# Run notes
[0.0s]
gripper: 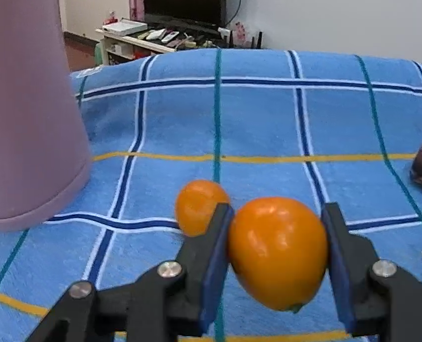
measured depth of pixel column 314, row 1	123.4 cm
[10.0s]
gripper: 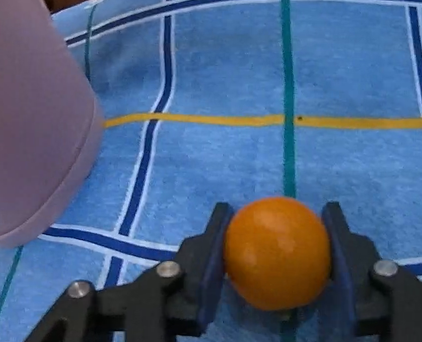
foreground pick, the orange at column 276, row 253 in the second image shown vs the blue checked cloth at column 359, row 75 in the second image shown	the orange
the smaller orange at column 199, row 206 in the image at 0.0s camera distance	18.2 cm
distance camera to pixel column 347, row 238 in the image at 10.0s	8.9 cm
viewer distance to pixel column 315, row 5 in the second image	14.8 cm
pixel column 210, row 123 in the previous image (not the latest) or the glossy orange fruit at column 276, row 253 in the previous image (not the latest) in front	the glossy orange fruit at column 276, row 253 in the previous image (not the latest)
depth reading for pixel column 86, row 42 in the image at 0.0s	325.2 cm
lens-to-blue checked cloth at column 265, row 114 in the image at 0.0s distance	27.4 cm
